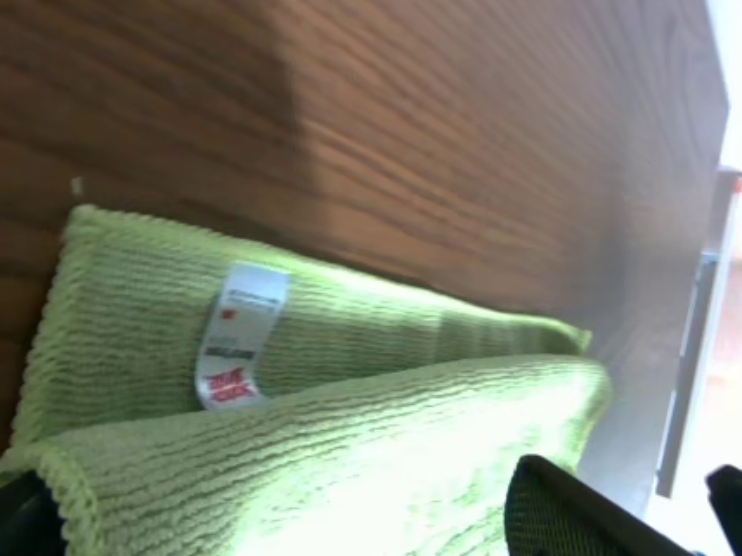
the cloth at column 323, row 491 gripper-relative location: Right by 0.7cm / down by 2.5cm / forward by 2.2cm.
finger-to-white label at column 253, row 290 gap: 5.2cm.
